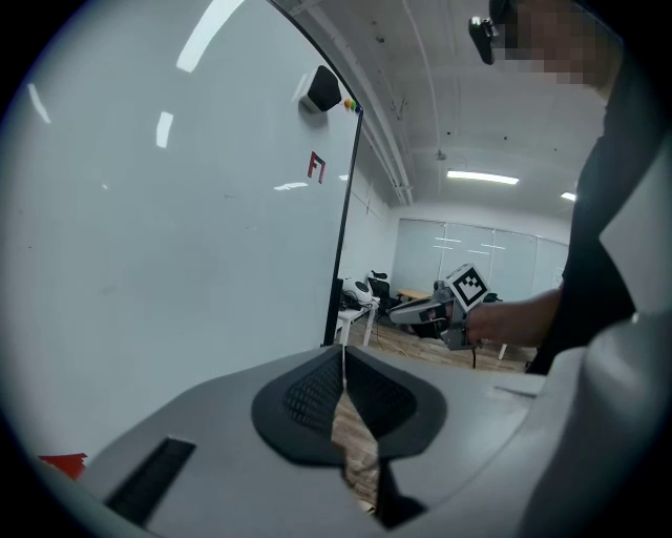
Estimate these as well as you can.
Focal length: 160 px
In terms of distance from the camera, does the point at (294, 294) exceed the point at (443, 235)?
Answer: no
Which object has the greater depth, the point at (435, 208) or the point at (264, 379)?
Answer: point at (435, 208)
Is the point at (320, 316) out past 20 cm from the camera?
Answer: yes
